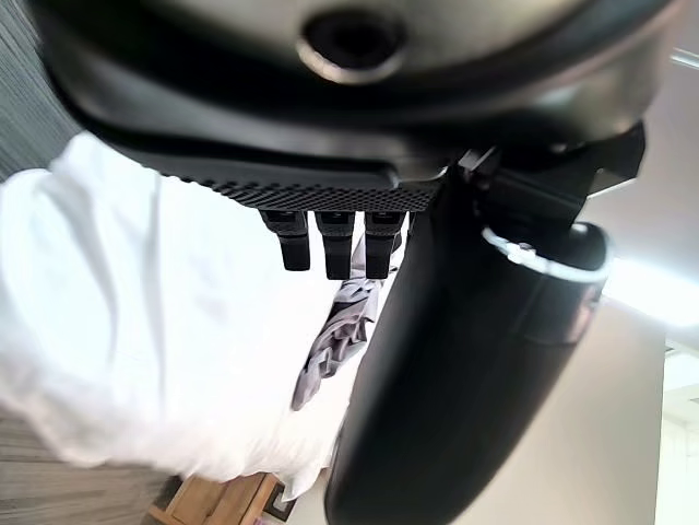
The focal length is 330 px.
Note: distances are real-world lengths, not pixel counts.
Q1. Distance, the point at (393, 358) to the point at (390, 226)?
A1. About 64 mm

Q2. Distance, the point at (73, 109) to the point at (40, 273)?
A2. About 343 mm

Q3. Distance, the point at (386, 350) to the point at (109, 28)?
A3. About 69 mm

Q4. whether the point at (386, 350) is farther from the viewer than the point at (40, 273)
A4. No

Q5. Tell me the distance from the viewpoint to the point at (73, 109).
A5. About 50 mm

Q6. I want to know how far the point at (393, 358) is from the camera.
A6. About 71 mm

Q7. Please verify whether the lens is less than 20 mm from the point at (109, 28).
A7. No

